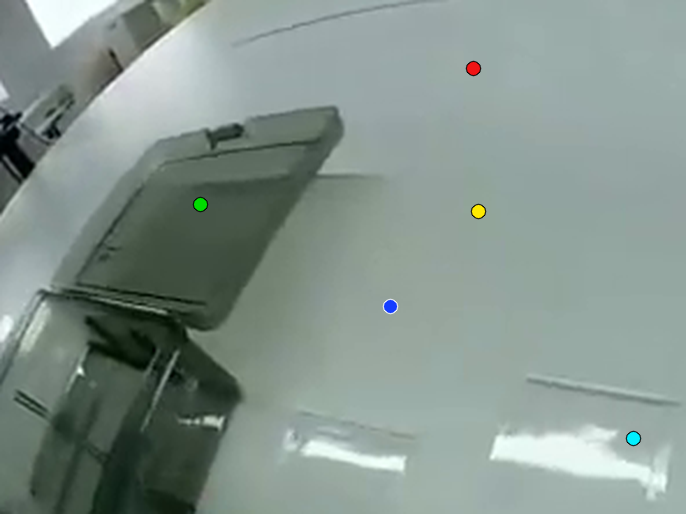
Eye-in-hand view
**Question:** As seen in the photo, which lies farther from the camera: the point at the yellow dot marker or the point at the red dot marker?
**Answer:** point at the red dot marker

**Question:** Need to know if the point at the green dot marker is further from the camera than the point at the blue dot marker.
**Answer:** Yes.

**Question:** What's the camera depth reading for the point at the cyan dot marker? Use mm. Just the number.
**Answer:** 114

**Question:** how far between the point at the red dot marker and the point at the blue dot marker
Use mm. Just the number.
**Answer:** 184

